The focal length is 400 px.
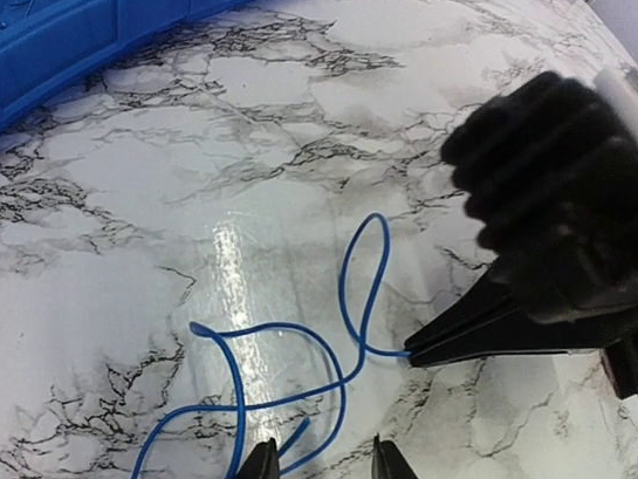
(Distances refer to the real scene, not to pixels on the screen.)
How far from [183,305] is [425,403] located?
0.106 m

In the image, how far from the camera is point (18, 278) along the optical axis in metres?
0.128

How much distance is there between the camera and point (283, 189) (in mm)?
176

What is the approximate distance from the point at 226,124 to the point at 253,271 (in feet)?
0.251

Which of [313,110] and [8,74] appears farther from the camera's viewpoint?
[313,110]

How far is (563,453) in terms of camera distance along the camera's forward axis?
6.06 inches

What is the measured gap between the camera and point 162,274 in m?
0.146

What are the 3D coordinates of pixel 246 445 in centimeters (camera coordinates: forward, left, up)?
(12.7, 2.6, -7.4)

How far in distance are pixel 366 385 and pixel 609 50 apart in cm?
61.6

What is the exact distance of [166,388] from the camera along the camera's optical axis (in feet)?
0.422

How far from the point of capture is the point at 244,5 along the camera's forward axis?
0.762ft

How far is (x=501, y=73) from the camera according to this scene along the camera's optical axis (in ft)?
0.921

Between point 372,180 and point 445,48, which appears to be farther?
point 445,48

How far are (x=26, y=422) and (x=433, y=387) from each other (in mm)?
164

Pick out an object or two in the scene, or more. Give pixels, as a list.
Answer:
- thin blue cable (239, 404)

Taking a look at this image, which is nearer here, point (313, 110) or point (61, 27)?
point (61, 27)

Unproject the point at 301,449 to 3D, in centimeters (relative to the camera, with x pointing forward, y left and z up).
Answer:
(13.1, 0.7, -7.7)

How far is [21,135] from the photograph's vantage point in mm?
153
